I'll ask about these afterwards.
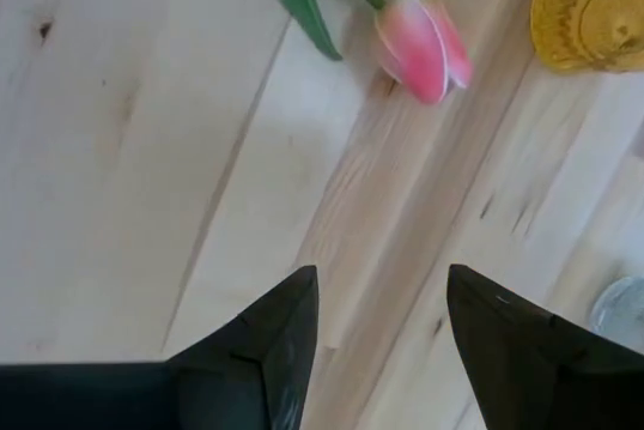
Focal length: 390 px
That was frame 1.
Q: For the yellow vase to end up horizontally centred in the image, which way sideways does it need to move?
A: left
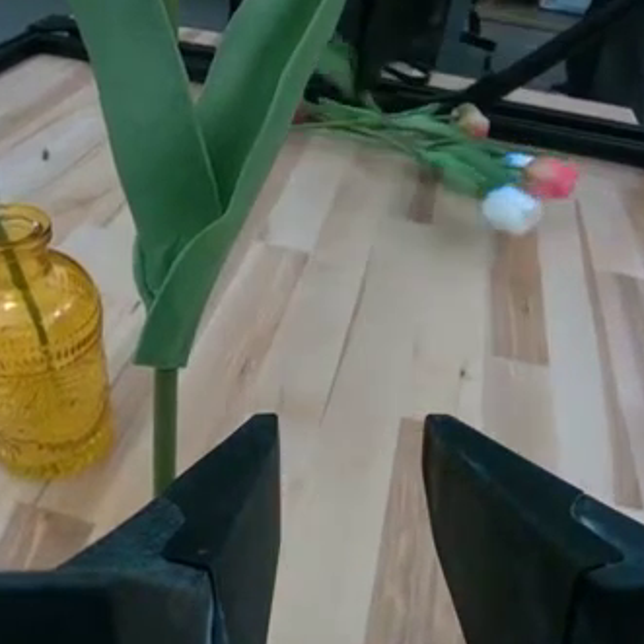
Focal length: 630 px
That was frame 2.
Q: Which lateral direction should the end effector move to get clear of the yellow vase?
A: right
